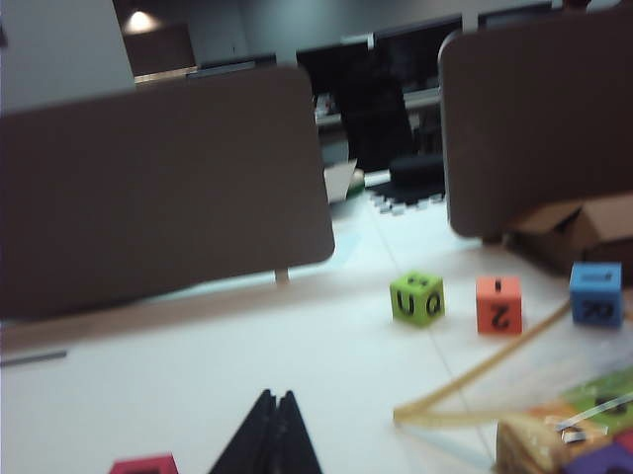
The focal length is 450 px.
Q1. Which one is less deep in the scene, the green block at x=415, y=299 or the colourful box?
A1. The colourful box.

Q2. Estimate the distance that separates the colourful box at x=564, y=445 and the orange block at x=499, y=305. Round it.
A2. 0.25 m.

Q3. What's the range from the camera to the orange block at x=499, y=305? Round it.
A3. 0.54 m.

Q4. I'd like to know the width of the green block at x=415, y=299. Round it.
A4. 0.07 m.

